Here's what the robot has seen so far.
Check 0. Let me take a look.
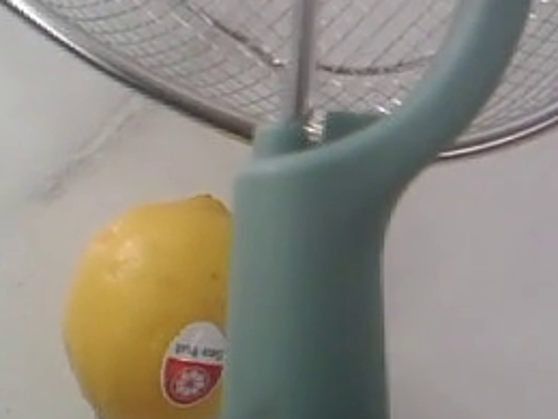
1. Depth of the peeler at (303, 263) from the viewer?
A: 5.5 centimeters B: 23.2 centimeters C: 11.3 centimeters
C
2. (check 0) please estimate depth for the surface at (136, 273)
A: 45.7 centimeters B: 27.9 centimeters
B
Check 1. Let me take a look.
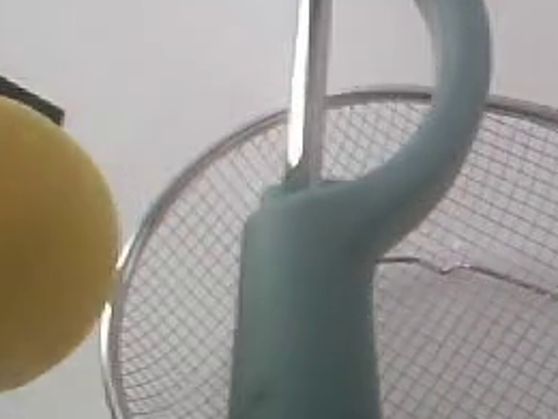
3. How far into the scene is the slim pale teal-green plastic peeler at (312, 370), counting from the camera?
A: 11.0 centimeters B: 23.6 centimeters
A
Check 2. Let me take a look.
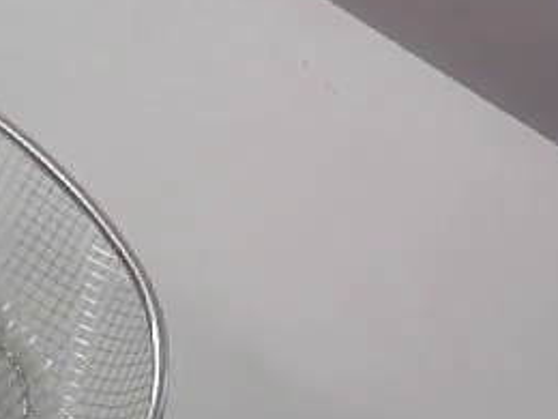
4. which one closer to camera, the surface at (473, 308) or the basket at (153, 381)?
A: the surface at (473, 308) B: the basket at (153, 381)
B
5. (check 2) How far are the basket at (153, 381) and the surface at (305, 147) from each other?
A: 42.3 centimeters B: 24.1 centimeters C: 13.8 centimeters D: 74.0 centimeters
B
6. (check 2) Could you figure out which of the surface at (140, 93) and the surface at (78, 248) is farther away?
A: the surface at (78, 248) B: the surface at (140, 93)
B
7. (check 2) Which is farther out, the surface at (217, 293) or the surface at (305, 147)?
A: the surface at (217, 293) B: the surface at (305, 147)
B
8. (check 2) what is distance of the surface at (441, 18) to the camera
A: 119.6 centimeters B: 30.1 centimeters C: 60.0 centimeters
A
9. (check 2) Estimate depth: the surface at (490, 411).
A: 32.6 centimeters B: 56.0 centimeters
B
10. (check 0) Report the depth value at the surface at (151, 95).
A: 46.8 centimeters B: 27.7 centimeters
B
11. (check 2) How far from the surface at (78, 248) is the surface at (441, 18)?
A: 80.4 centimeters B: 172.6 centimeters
A
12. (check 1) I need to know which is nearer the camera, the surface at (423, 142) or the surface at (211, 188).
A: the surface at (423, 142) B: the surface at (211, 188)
A
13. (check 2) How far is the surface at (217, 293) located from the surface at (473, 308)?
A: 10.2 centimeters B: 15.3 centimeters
B
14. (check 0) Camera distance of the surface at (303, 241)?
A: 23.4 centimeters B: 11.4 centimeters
B
